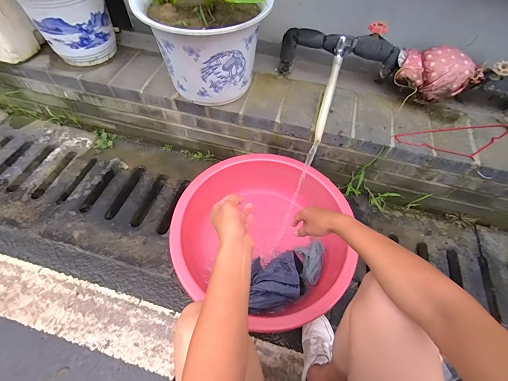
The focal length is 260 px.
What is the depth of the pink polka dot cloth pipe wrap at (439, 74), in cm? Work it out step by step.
Opposite edges: (393, 78), (485, 69)
Real span ~ 27.6 cm
Apparent span = sqrt((485 - 393)**2 + (78 - 69)**2) = 92 px
Distance from the camera = focal length * real span / apparent span = 260 * 27.6 / 92 = 78.0 cm
